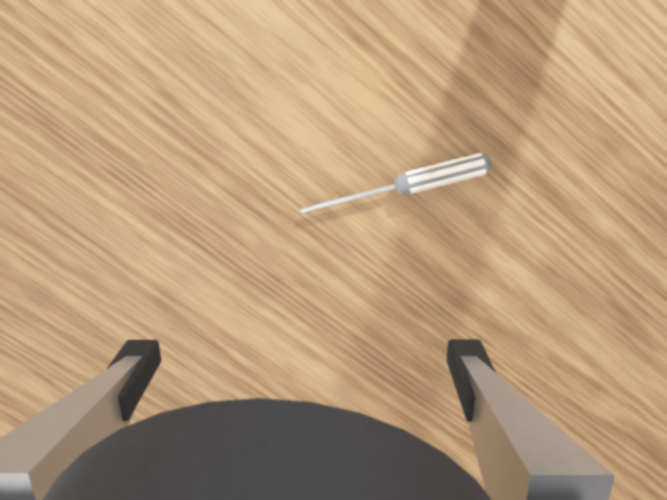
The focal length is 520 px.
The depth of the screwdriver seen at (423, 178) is 15.4 inches.
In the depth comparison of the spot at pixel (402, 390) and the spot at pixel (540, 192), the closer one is the spot at pixel (540, 192).
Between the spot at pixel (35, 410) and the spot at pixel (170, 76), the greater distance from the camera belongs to the spot at pixel (35, 410).
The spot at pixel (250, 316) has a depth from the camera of 17.9 inches.
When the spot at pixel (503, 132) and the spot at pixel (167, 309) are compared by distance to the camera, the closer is the spot at pixel (503, 132).
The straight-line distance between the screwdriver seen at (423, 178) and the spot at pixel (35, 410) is 16.7 inches.
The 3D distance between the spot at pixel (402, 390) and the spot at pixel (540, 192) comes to 8.3 inches.
